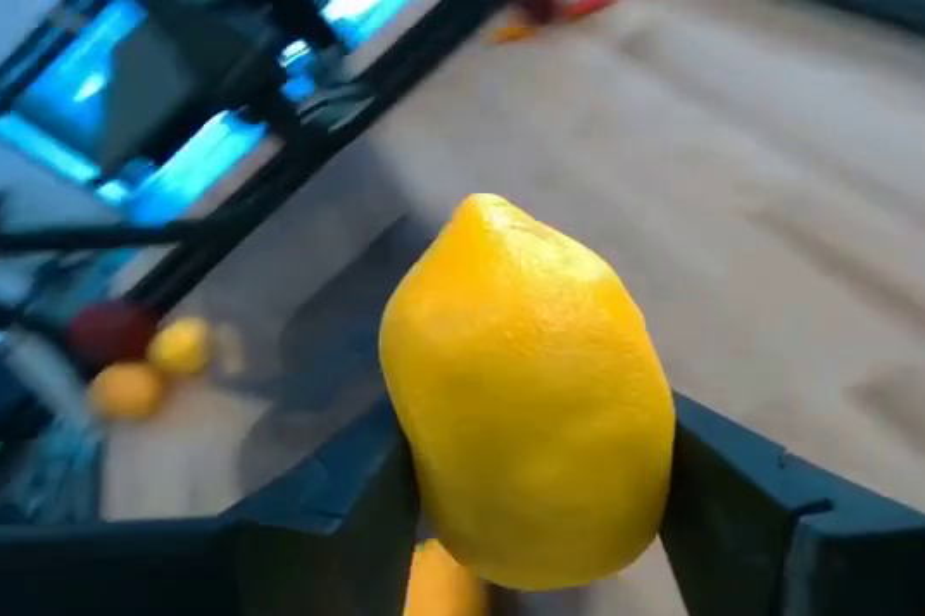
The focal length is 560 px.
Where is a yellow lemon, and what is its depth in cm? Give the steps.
Pixel: (527, 396)
Endpoints: (402, 427), (655, 351)
Apparent size = sqrt((655 - 402)^2 + (427 - 351)^2) = 264 px
Real size ≈ 4.0 cm
Depth = focal length * real size / apparent size = 560 * 4.0 / 264 = 8.5 cm
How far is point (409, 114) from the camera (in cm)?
58.5
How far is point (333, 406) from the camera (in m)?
0.431
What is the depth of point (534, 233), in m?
0.091
